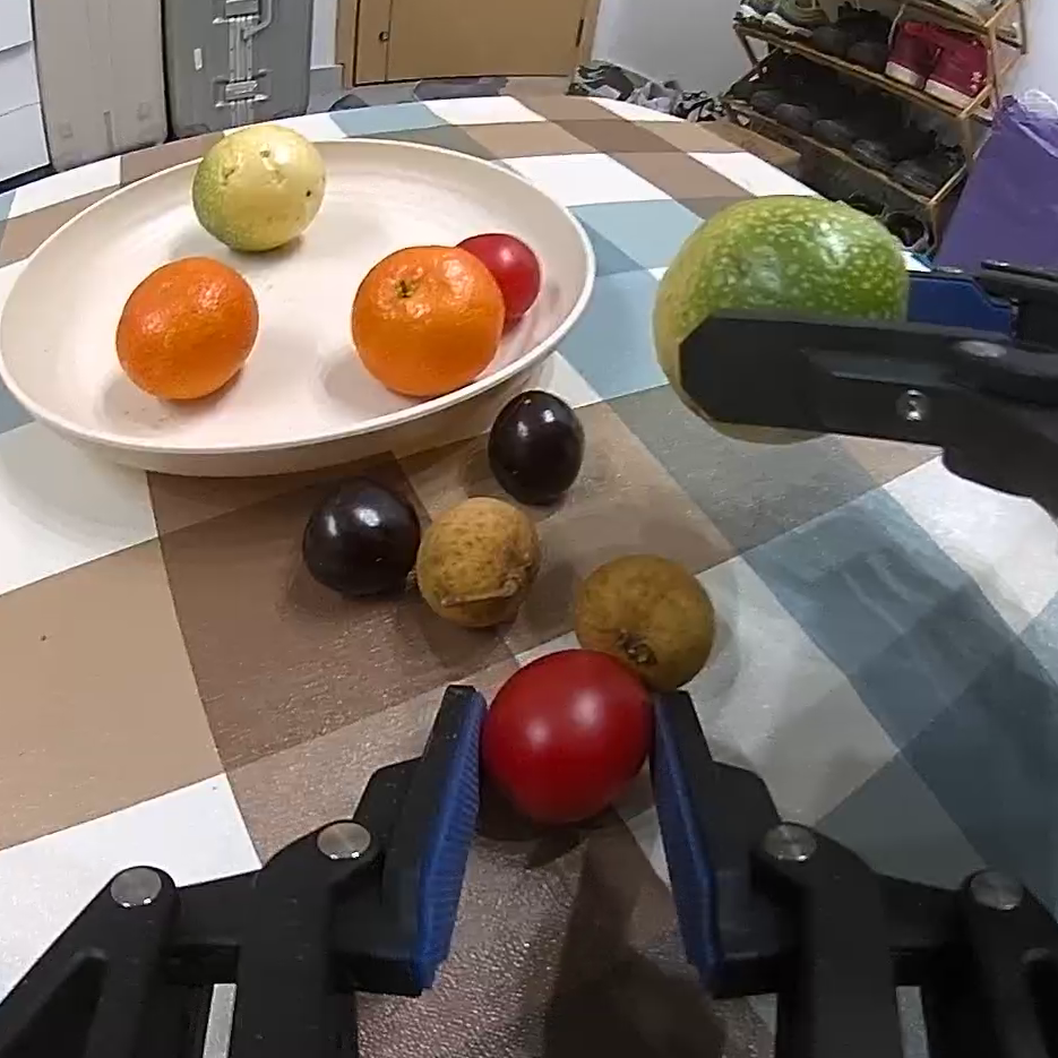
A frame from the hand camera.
Input: Could you tell me whether the red tomato at pixel (x=567, y=734) would fit into a gap 1 cm wide?
Output: no
Input: For the worktop at pixel (x=56, y=612) and the plate at pixel (x=56, y=384), whose distance to the camera is larger?
Output: the plate
Input: Estimate depth: the brown longan at pixel (x=643, y=620). (Unit: centimetres)
Output: 14.6 cm
Input: Let me check the distance from the brown longan at pixel (x=643, y=620) to the plate at pixel (x=56, y=384). (Unit: centimetres)
Output: 21.0 cm
Input: At what distance from the camera does the red tomato at pixel (x=567, y=734) appear? (Unit: centimetres)
Output: 11.3 cm
